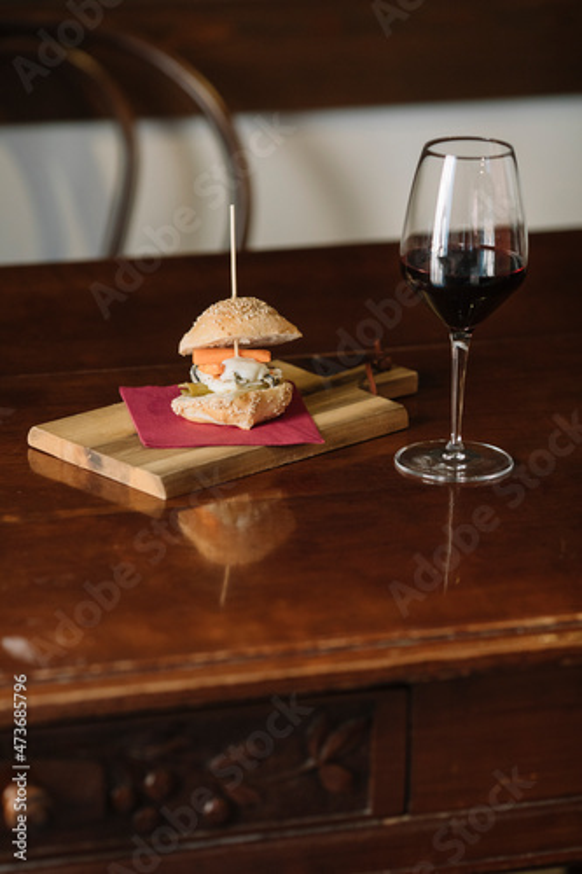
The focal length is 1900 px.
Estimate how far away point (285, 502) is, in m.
1.174
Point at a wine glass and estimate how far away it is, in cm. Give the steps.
Location: (462, 277)
Opposite edges: (451, 479), (469, 137)
Span in pixels = √((469 - 451)² + (479 - 137)²) = 342 px
True span ≈ 21.2 cm
Depth = focal length × true span / span in pixels = 1900 × 21.2 / 342 = 117.8 cm
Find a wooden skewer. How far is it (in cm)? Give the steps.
Location: (233, 264)
Opposite edges: (231, 203), (235, 357)
Span in pixels = √((235 - 231)² + (357 - 203)²) = 154 px
True span ≈ 10.0 cm
Depth = focal length × true span / span in pixels = 1900 × 10.0 / 154 = 123.4 cm
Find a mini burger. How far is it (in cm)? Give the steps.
Location: (235, 364)
Opposite edges: (219, 423), (254, 298)
Span in pixels = √((254 - 219)² + (423 - 298)²) = 130 px
True span ≈ 8.6 cm
Depth = focal length × true span / span in pixels = 1900 × 8.6 / 130 = 125.7 cm
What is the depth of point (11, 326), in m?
1.516
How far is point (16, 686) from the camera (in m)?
1.005
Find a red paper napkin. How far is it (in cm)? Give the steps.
Location: (196, 434)
Opposite edges: (130, 413), (320, 434)
Span in pixels = √((320 - 130)² + (434 - 413)²) = 191 px
True span ≈ 12.6 cm
Depth = focal length × true span / span in pixels = 1900 × 12.6 / 191 = 125.3 cm
